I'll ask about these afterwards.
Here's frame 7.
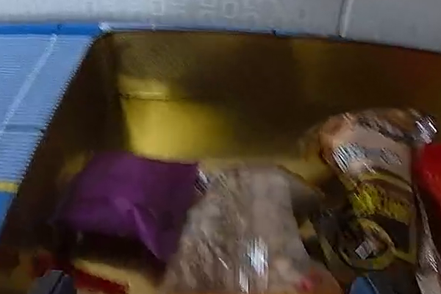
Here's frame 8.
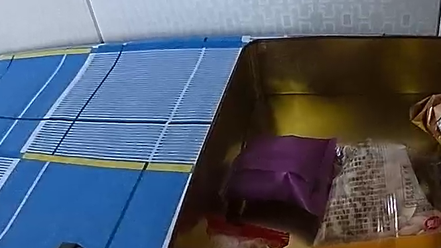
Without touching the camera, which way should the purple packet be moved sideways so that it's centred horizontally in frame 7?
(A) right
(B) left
(A) right
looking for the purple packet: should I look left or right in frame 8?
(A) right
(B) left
(A) right
